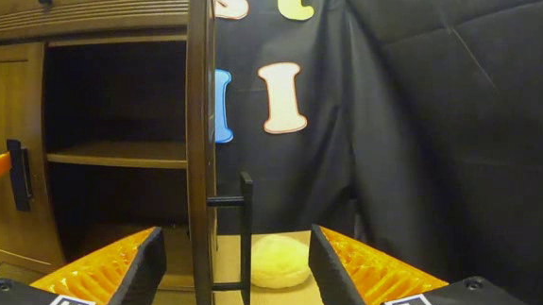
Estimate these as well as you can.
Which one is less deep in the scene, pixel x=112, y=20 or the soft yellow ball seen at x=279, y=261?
Pixel x=112, y=20
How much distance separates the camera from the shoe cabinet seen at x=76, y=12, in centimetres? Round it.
37 cm
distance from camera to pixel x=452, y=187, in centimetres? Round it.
71 cm
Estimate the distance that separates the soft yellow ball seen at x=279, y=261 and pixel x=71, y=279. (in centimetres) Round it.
61 cm
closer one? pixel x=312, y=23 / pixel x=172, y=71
Pixel x=172, y=71
